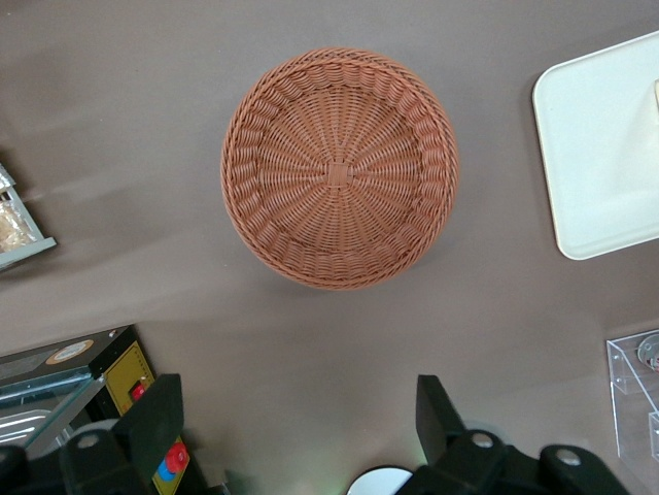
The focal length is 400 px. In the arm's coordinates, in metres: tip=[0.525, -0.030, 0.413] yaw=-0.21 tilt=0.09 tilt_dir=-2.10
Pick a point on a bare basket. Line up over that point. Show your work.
Bare basket: pixel (340, 167)
Going straight down, the gripper lands at: (329, 218)
Error right in the picture ≈ 0.015 m
Error up in the picture ≈ 0.068 m
Picture right, in the arm's axes = (cos(yaw), sin(yaw)) = (cos(-0.21), sin(-0.21)) = (0.978, -0.208)
Picture up, in the arm's axes = (-sin(yaw), cos(yaw)) = (0.208, 0.978)
Move = error right × picture right + error up × picture up = 0.015 × (0.978, -0.208) + 0.068 × (0.208, 0.978) = (0.029, 0.063) m
New position = tip + move = (0.525, -0.030) + (0.029, 0.063) = (0.554, 0.033) m
Distance to move = √(0.029² + 0.063²) = 0.069 m
Already lined up (within 0.02 m)? 0.069 ≥ 0.02, so no
